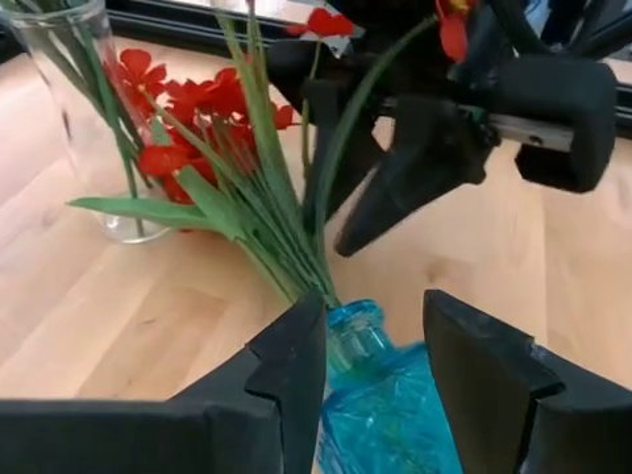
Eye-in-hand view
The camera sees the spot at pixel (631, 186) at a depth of 34 cm.
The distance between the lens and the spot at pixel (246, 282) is 27 cm.
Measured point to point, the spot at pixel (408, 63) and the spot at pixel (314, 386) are 17 cm apart.
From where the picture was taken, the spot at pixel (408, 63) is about 20 cm away.
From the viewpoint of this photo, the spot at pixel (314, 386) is 8 cm away.
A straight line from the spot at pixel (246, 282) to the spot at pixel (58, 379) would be 11 cm long.
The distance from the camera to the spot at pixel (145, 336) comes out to 24 cm.
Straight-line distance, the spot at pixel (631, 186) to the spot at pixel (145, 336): 39 cm.
